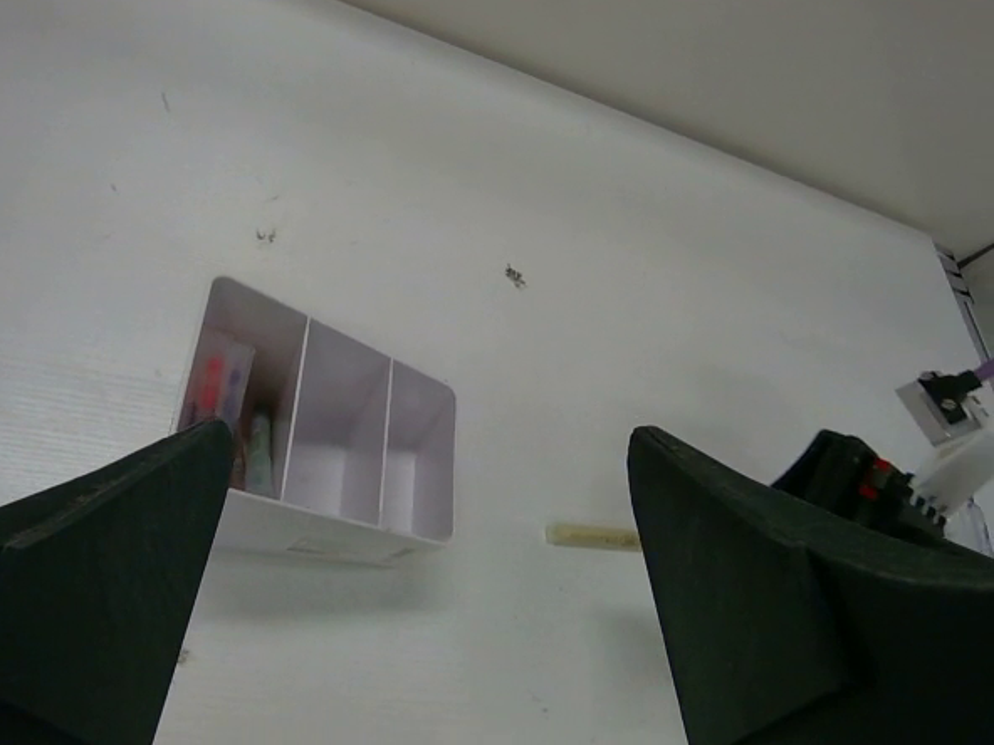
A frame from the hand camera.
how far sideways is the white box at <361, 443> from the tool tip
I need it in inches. left 1.8
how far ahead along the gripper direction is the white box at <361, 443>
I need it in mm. 119
